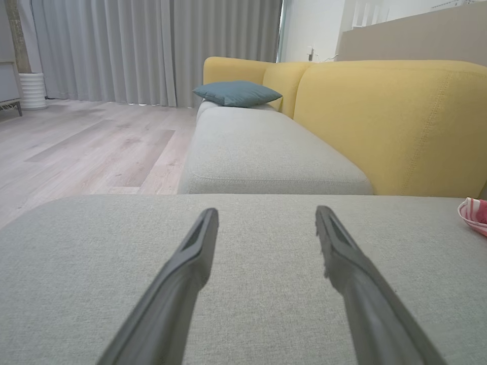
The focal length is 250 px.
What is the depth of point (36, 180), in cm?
118.2
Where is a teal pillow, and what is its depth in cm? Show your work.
Location: (243, 94)
Endpoints: (195, 94), (280, 94)
Size in pixels = 280 − 195 = 85 px
Actual size ≈ 61.4 cm
Depth = focal length × actual size / size in pixels = 250 × 61.4 / 85 = 180.6 cm
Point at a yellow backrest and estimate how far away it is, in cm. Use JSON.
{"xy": [415, 117], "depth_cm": 64.1}
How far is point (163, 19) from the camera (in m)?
3.01
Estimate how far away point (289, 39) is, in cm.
288.8
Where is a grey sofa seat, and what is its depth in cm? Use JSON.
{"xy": [43, 290], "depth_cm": 24.1}
